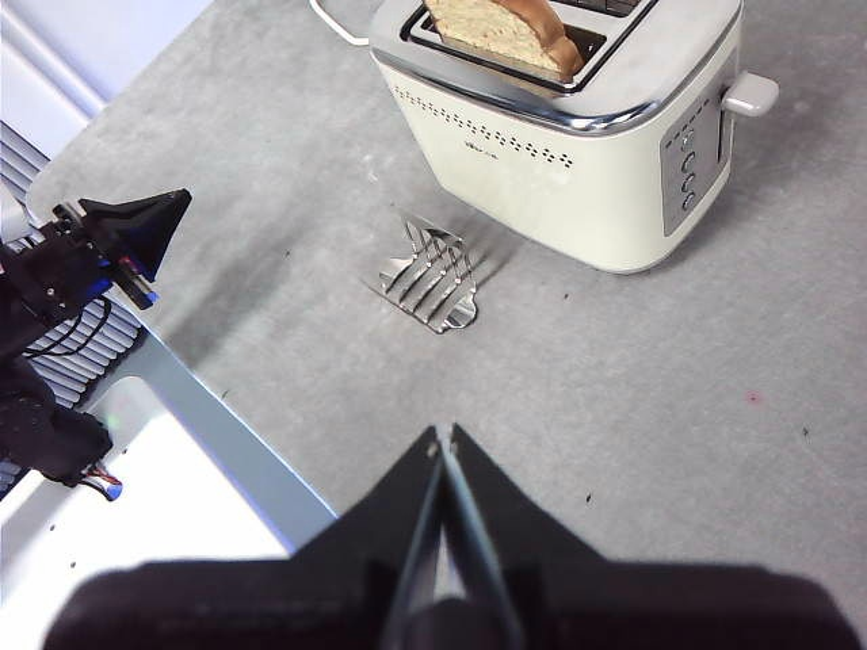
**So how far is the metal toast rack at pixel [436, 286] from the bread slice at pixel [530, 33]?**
Roughly 9.7 inches

